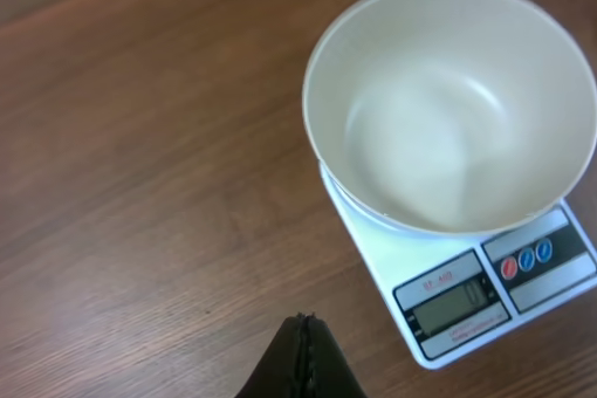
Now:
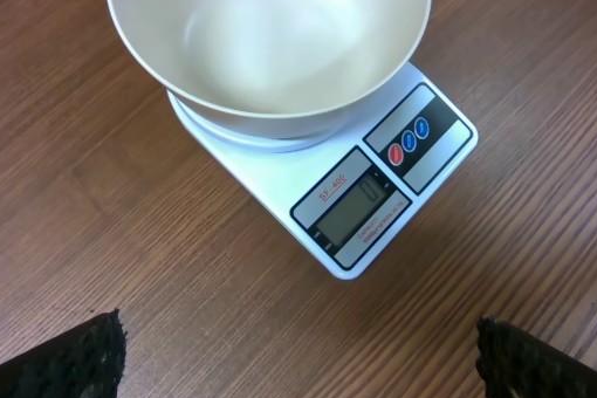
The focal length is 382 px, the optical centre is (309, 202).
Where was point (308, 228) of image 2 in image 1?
[405, 310]
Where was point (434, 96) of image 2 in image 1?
[568, 223]
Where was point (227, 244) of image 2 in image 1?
[329, 295]
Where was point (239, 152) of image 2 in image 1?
[363, 222]
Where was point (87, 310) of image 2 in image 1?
[204, 310]
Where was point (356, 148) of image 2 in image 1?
[472, 250]
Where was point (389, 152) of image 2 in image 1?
[503, 264]
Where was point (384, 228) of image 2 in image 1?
[476, 335]
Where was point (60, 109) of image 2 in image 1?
[231, 139]
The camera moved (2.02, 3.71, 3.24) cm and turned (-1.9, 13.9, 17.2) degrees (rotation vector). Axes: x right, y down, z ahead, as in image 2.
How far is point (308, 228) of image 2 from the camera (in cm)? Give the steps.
Same point in image 1: (405, 310)
Lens distortion: small
With the camera's turn undone = (405, 310) rotated by (1.9, -13.9, -17.2) degrees = (336, 275)
Shift in y = 275 - 228 = 47 px
Pixels from centre = 275 - 202 = 73 px
Depth = (focal length × move down - pixels from centre × move ahead) / shift = (382 × 3.71 - 73 × 3.24) / 47 = (1417.22 - 236.52) / 47 = 1180.7 / 47 = 25.1 cm
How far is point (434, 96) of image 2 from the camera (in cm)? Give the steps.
Same point in image 1: (568, 223)
Lens distortion: small
With the camera's turn undone = (568, 223) rotated by (1.9, -13.9, -17.2) degrees = (445, 153)
Shift in y = 153 - 96 = 57 px
Pixels from centre = 153 - 202 = -49 px
Depth = (focal length × move down - pixels from centre × move ahead) / shift = (382 × 3.71 - (-49) × 3.24) / 57 = (1417.22 - (-158.76)) / 57 = 1575.98 / 57 = 27.6 cm
